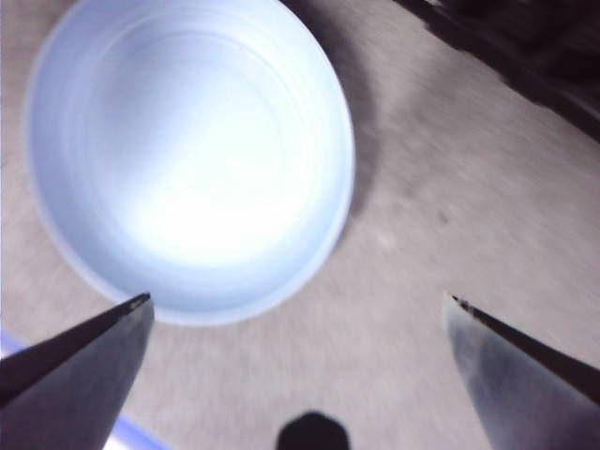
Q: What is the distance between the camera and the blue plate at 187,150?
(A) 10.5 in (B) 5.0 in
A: (A) 10.5 in
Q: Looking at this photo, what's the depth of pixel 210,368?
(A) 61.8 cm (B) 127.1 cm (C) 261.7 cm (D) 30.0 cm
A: (D) 30.0 cm
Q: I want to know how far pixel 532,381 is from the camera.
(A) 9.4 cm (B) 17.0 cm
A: (A) 9.4 cm
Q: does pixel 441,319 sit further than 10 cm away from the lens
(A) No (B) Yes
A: (B) Yes
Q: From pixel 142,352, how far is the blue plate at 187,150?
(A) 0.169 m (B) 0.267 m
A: (A) 0.169 m
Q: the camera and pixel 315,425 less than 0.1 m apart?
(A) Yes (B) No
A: (B) No
